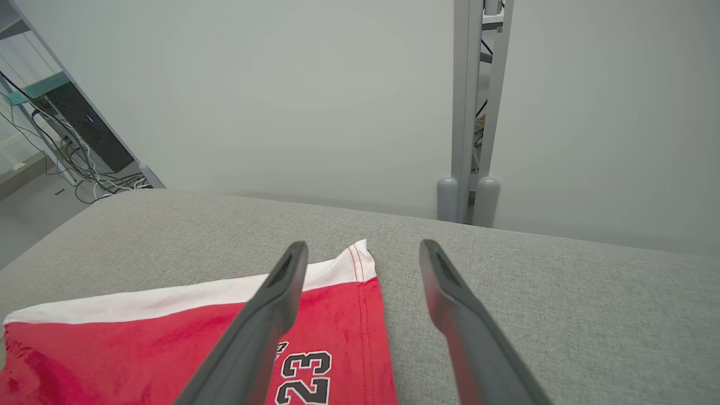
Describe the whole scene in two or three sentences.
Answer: A red garment with a white band and the number 23 lies on a grey, fabric-like surface, with two grey gripper fingers reaching in from the bottom. Plain pale panels stand behind the surface, with a metal frame visible in a gap between them. At the left, a dark box sits among tangled cables.
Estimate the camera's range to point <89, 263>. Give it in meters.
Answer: Approx. 0.358 meters
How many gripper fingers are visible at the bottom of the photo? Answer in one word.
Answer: Two
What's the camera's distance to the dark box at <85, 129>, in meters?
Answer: Approx. 1.205 meters
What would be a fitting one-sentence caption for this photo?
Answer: A red and white garment lies on a grey surface in front of a robot gripper.
